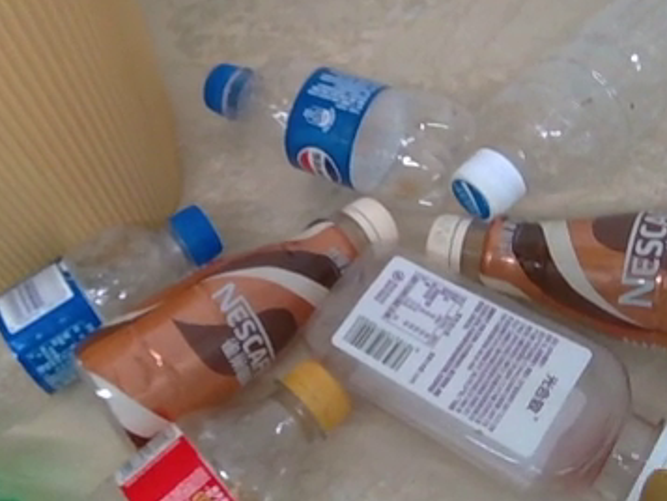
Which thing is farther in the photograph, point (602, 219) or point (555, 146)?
point (555, 146)

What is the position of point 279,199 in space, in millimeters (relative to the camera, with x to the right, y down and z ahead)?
(-32, -30, 421)

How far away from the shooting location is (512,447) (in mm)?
283

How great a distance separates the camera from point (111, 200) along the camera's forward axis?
36.7 cm

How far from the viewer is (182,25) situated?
0.526 metres

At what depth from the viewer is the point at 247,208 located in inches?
16.53

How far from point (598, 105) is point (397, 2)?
19.4 cm

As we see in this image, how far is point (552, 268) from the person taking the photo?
0.325 metres

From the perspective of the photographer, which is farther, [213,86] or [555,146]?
[213,86]

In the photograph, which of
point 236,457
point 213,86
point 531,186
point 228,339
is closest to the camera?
point 236,457

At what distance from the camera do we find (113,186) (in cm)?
36.1

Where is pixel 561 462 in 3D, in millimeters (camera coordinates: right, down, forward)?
(83, 78, 280)

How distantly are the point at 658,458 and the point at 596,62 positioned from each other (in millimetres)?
186

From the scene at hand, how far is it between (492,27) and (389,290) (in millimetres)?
227

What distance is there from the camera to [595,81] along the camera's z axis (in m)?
0.357

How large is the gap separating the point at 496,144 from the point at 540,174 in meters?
0.025

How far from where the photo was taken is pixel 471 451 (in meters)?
0.294

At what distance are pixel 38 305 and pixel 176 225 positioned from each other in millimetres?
79

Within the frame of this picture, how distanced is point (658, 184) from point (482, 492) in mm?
185

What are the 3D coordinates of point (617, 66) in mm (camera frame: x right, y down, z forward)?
(134, -87, 361)

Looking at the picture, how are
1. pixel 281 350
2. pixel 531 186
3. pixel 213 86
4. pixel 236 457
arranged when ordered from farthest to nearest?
pixel 213 86 > pixel 531 186 > pixel 281 350 > pixel 236 457

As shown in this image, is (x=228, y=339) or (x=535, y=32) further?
(x=535, y=32)

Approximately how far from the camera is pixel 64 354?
0.336 m
